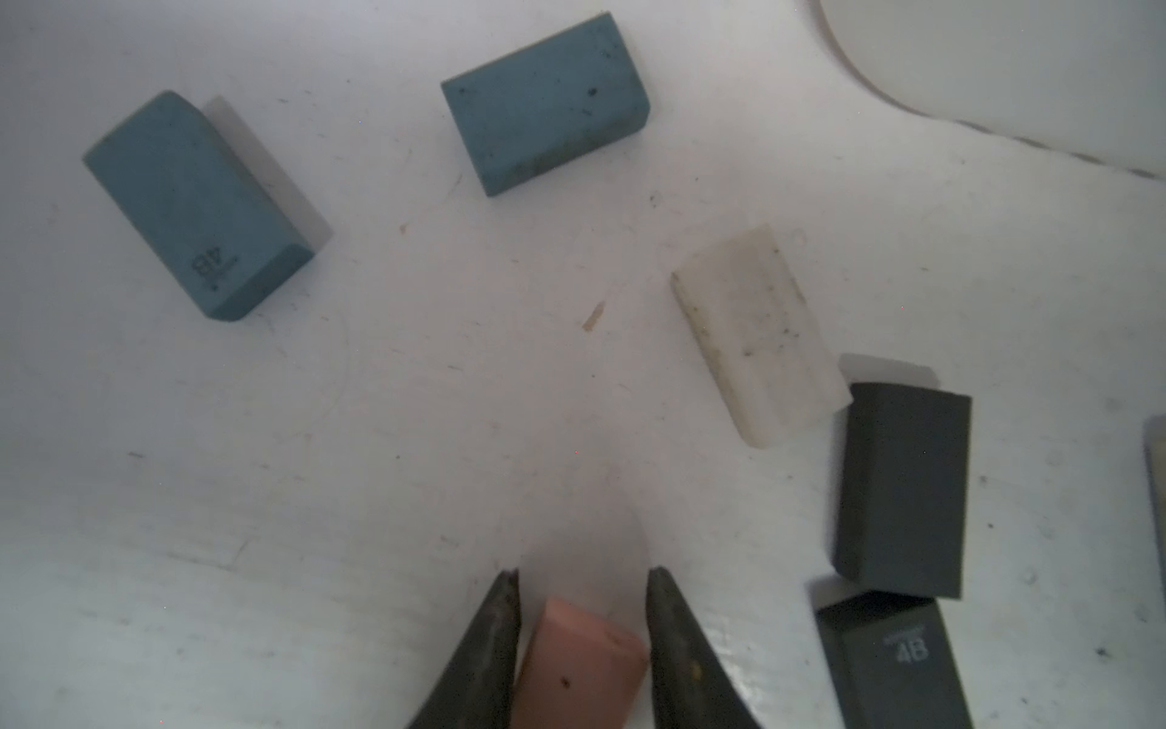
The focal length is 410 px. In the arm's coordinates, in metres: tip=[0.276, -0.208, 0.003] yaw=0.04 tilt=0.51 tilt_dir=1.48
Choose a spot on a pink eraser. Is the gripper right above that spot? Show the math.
Pink eraser: at (585, 666)
Spot straight below the gripper: (580, 583)
Error right in the picture ≈ 0.001 m
Error up in the picture ≈ -0.011 m
Picture right, in the arm's axes = (cos(yaw), sin(yaw)) = (cos(0.04), sin(0.04)) = (0.999, 0.040)
Picture up, in the arm's axes = (-sin(yaw), cos(yaw)) = (-0.040, 0.999)
Move = error right × picture right + error up × picture up = 0.001 × (0.999, 0.040) + (-0.011) × (-0.040, 0.999) = (0.001, -0.011) m
Goal = tip + move = (0.276, -0.208) + (0.001, -0.011) = (0.277, -0.219) m
Length of the move = √(0.001² + (-0.011)²) = 0.011 m
Lined up (within 0.02 m)? 0.011 < 0.02, so yes
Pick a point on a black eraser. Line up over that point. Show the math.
Black eraser: at (908, 426)
Spot straight below the gripper: (580, 583)
Error right in the picture ≈ 0.075 m
Error up in the picture ≈ 0.035 m
Picture right, in the arm's axes = (cos(yaw), sin(yaw)) = (cos(0.04), sin(0.04)) = (0.999, 0.040)
Picture up, in the arm's axes = (-sin(yaw), cos(yaw)) = (-0.040, 0.999)
Move = error right × picture right + error up × picture up = 0.075 × (0.999, 0.040) + 0.035 × (-0.040, 0.999) = (0.074, 0.038) m
Goal = tip + move = (0.276, -0.208) + (0.074, 0.038) = (0.350, -0.170) m
Length of the move = √(0.074² + 0.038²) = 0.083 m
Already lined up (within 0.02 m)? 0.083 ≥ 0.02, so no
